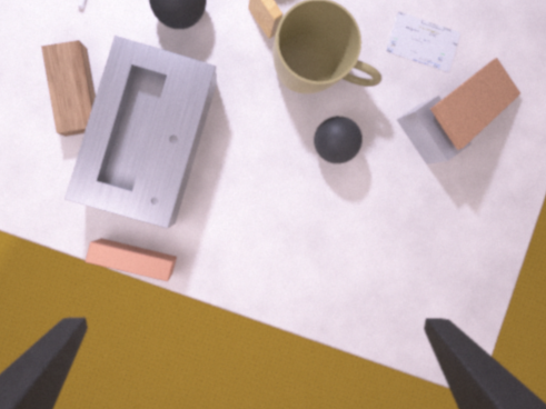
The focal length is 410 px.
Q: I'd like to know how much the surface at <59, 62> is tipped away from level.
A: 0 degrees
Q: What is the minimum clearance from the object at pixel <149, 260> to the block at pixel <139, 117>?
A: 4 centimetres
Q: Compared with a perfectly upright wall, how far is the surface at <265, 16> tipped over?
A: 1 degree
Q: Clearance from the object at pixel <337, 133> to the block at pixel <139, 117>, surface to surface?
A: 13 centimetres
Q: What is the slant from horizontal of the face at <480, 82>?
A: 24 degrees
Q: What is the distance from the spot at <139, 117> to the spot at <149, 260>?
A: 16 centimetres
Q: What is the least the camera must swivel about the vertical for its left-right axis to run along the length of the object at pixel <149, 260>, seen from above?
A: 14 degrees
